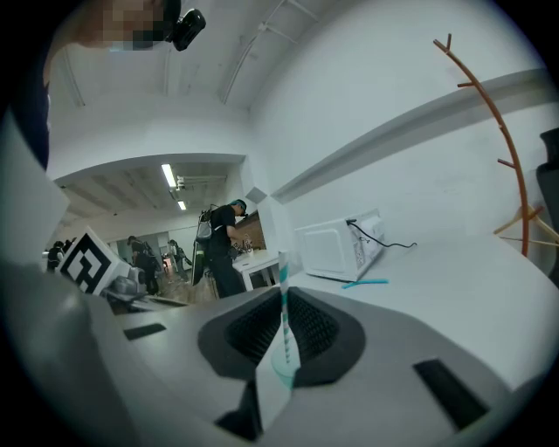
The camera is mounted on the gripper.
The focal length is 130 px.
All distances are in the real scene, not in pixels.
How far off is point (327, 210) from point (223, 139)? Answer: 1.62 m
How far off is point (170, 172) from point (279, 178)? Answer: 2.76 m
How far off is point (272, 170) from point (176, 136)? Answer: 1.30 m
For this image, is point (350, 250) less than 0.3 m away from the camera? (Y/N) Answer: N
